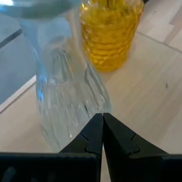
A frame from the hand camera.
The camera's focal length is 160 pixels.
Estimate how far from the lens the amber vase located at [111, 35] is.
Somewhere near 161 millimetres.
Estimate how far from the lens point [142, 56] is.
Somewhere near 223 millimetres.
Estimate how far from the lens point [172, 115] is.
Somewhere near 177 millimetres.
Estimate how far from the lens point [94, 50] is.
Somewhere near 183 millimetres.
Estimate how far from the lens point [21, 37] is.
Somewhere near 1636 millimetres.
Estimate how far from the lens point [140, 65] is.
Somewhere near 214 millimetres.
